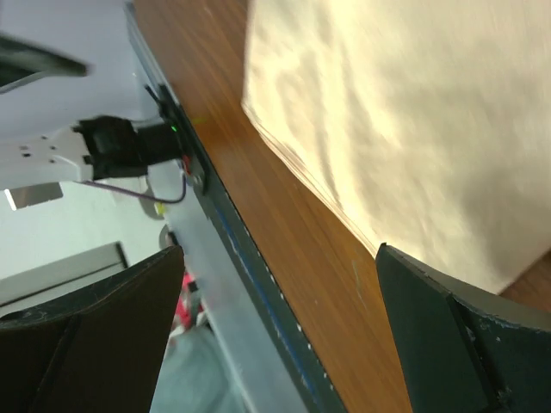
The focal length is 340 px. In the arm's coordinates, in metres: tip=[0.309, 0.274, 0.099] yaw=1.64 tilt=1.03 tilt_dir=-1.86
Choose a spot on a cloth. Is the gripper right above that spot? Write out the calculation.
Cloth: at (406, 107)
Where the gripper would land: (409, 199)
Error right in the image ≈ -0.012 m
Error up in the image ≈ 0.048 m
Image right, in the arm's axes = (cos(yaw), sin(yaw)) = (cos(1.64), sin(1.64)) = (-0.069, 0.998)
Image up, in the arm's axes = (-sin(yaw), cos(yaw)) = (-0.998, -0.069)
Move = error right × image right + error up × image up = -0.012 × (-0.069, 0.998) + 0.048 × (-0.998, -0.069) = (-0.047, -0.015) m
Goal = tip + move = (0.309, 0.274) + (-0.047, -0.015) = (0.262, 0.259) m
Length of the move = √((-0.047)² + (-0.015)²) = 0.049 m
Lined up (within 0.02 m)? 0.049 ≥ 0.02, so no
